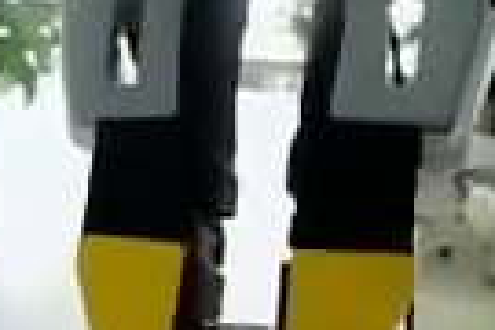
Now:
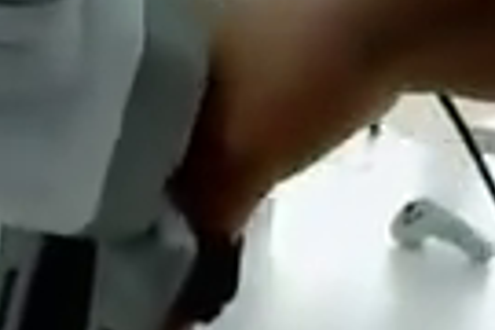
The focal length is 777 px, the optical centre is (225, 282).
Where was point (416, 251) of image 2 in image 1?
hidden
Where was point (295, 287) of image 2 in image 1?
[16, 282]
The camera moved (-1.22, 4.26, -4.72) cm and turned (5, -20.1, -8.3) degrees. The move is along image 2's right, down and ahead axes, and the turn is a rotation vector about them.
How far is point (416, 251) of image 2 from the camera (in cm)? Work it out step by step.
Match in image 1: hidden, so can't triangulate
Depth by eye ≈ 86.2 cm
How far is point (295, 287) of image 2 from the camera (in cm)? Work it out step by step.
Match in image 1: (16, 282)
Lens distortion: too large to triangulate
Depth by eye ≈ 69.2 cm
